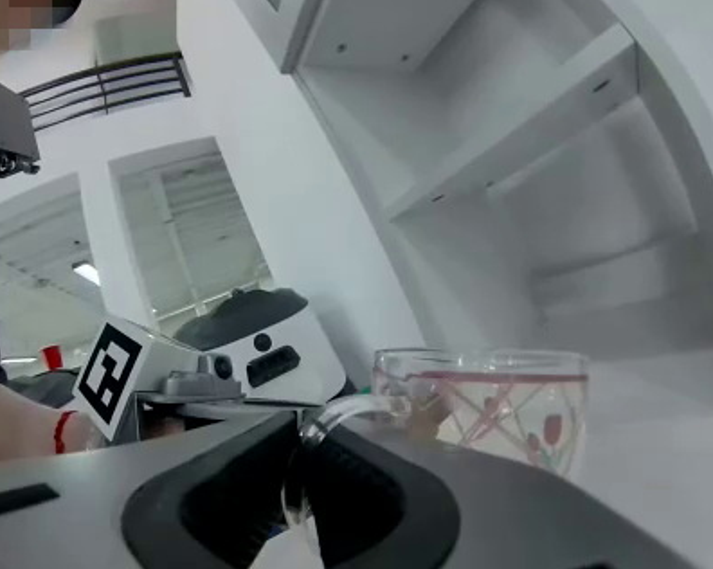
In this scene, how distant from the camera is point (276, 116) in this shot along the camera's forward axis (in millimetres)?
912

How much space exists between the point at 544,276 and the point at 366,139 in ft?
1.150

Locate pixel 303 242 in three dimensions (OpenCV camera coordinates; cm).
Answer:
(-22.1, -18.0, 112.0)

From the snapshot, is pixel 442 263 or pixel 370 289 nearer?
pixel 442 263

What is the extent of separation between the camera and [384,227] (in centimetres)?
31.0

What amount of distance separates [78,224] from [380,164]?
3.117 metres

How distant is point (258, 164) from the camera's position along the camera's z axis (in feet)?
3.991

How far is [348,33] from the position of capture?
280mm

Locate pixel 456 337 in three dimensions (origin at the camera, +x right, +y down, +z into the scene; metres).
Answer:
(0.117, 0.061, 0.315)

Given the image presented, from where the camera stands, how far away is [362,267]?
84.4cm

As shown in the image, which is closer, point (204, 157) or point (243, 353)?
point (243, 353)

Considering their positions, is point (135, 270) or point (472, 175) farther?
point (135, 270)

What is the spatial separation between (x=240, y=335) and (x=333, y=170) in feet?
1.859

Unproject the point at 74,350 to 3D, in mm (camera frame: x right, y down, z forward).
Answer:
(-4188, 1052, 2688)

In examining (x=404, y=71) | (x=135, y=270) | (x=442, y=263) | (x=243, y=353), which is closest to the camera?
(x=442, y=263)

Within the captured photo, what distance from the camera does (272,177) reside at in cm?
114.1

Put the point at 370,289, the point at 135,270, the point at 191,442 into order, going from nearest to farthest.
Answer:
the point at 191,442
the point at 370,289
the point at 135,270

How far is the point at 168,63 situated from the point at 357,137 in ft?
9.870

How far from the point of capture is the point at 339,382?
890 millimetres

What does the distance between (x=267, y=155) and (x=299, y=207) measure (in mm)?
330

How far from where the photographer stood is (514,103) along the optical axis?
34.3 cm

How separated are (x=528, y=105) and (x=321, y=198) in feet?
2.584

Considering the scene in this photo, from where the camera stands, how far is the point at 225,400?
0.161 meters
